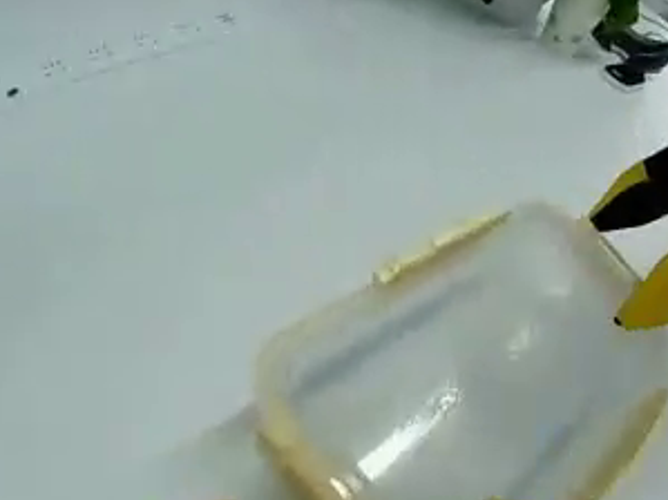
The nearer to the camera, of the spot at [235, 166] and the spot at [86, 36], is the spot at [235, 166].
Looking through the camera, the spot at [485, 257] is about 266 millimeters away.
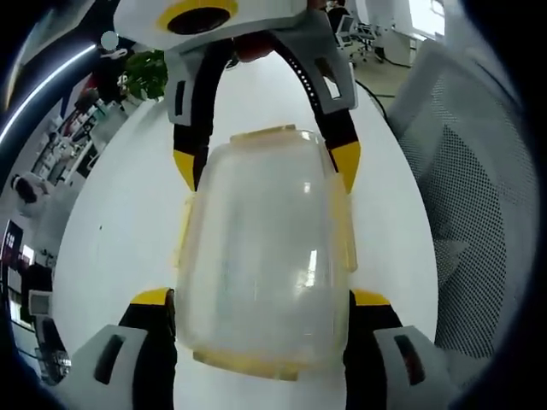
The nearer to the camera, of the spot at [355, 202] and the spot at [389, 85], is the spot at [355, 202].
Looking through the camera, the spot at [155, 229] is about 243 millimeters away.
